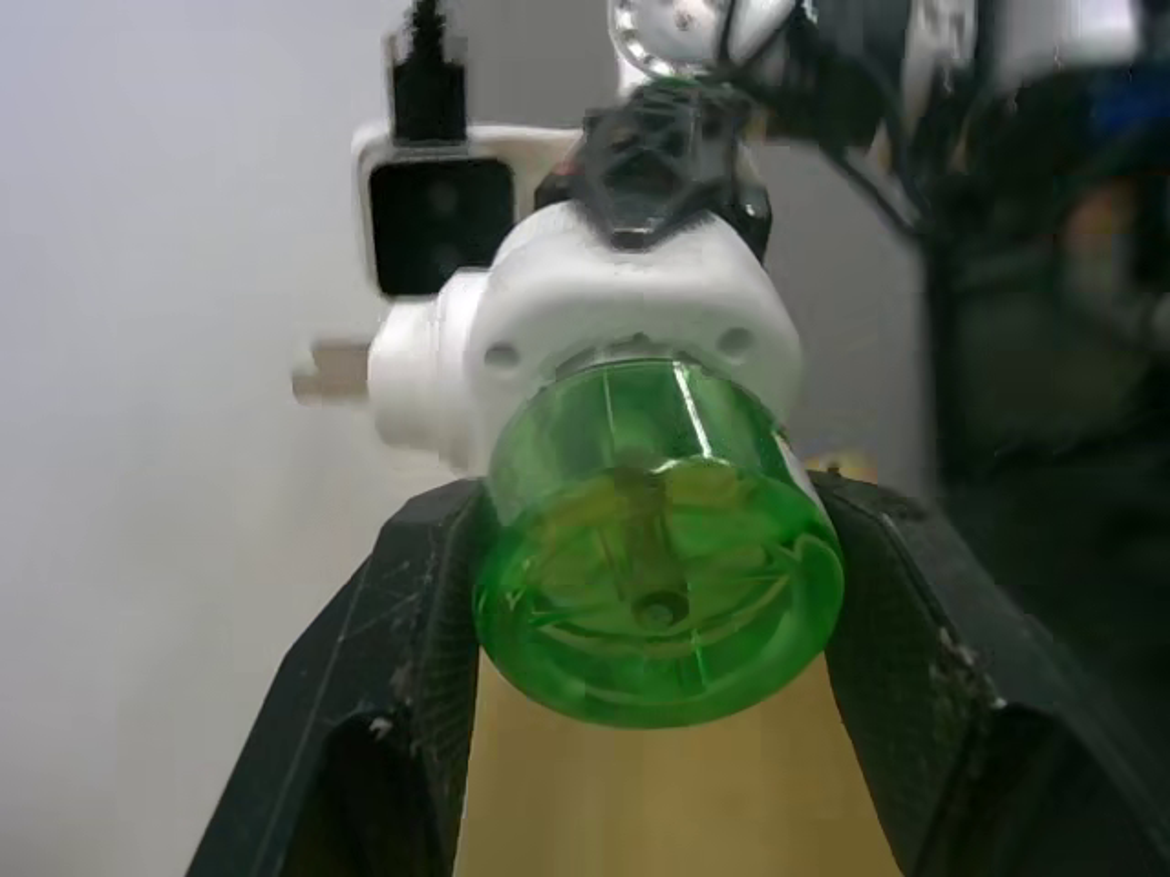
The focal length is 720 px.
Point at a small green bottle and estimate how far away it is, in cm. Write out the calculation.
Pixel: (660, 583)
Edges: (659, 360), (659, 726)
Size in pixels = 726 − 360 = 366 px
Physical size ≈ 4.4 cm
Depth = focal length × physical size / size in pixels = 720 × 4.4 / 366 = 8.7 cm
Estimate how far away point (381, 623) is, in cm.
6.4
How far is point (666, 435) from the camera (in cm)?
7.7
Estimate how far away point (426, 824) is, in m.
0.062
